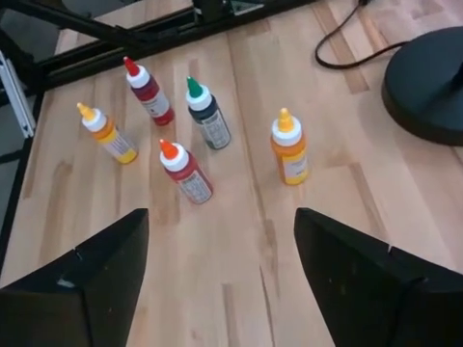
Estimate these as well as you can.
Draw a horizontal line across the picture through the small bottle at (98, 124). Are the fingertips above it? No.
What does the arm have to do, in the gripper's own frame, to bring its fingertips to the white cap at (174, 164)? The hand-frame displacement from the fingertips to the white cap at (174, 164) is 0.037 m left, 0.051 m down and 0.210 m forward.
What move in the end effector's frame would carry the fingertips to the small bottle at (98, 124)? Move the gripper 0.138 m left, 0.028 m down and 0.295 m forward.
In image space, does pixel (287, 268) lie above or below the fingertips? Pixel (287, 268) appears below the fingertips in the camera image.
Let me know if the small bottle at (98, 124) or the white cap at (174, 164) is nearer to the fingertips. It would be the white cap.
